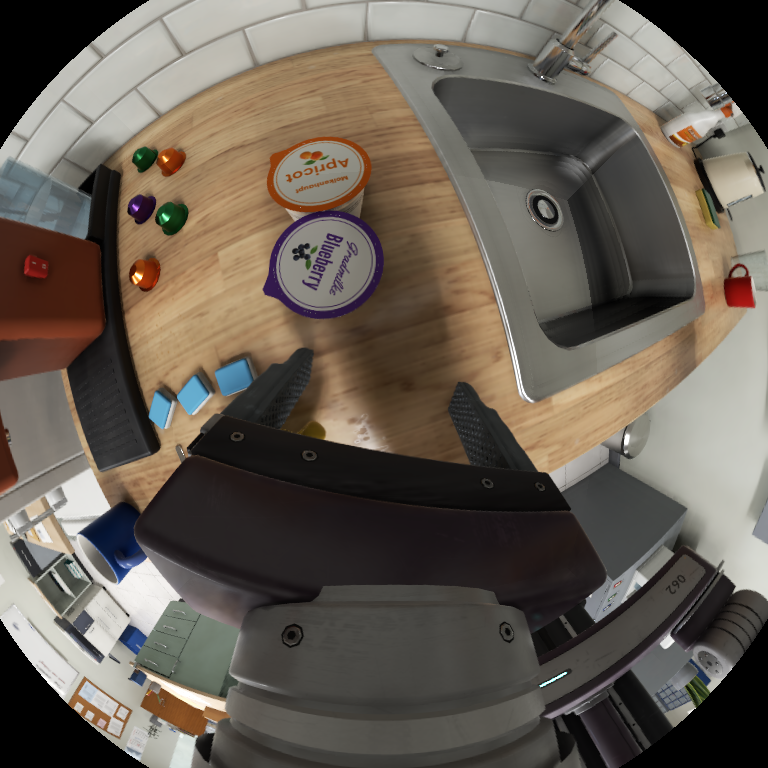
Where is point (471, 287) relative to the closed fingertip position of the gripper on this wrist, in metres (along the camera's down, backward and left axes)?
(-0.082, -0.032, -0.076)

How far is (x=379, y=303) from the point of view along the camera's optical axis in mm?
215

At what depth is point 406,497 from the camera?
2.40 inches

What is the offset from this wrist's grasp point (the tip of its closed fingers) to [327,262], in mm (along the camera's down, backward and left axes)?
(-68, 42, 33)

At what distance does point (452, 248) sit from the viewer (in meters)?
0.21

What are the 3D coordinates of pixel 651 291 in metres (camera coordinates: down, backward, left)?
(-0.193, -0.344, -0.559)

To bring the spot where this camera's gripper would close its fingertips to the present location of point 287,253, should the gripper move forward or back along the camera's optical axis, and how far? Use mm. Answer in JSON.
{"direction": "back", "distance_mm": 44}

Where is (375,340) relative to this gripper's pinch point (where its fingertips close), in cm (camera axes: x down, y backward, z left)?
(-3.4, -3.4, 0.7)

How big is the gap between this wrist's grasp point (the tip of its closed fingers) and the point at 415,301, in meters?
0.08

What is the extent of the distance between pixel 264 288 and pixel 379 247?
72mm

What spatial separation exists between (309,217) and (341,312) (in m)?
0.06

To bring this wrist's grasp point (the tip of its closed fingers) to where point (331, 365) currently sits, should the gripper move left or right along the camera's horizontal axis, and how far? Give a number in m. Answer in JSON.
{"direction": "left", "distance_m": 0.043}

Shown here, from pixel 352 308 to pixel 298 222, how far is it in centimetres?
6.5

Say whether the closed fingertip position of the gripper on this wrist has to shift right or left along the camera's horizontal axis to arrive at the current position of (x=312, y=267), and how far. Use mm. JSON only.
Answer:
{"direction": "left", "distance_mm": 41}

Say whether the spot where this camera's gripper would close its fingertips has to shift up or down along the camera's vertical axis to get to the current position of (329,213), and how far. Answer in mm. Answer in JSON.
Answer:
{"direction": "up", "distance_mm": 101}

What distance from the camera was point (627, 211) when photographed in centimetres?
32.4

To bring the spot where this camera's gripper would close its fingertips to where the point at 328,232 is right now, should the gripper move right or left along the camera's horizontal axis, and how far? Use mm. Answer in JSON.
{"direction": "left", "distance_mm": 33}

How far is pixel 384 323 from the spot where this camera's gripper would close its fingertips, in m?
0.06

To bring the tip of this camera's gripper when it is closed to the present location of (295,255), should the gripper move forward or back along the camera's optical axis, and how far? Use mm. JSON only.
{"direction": "back", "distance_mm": 44}

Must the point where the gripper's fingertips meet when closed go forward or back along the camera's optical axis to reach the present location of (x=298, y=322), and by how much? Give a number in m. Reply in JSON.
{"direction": "forward", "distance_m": 0.027}
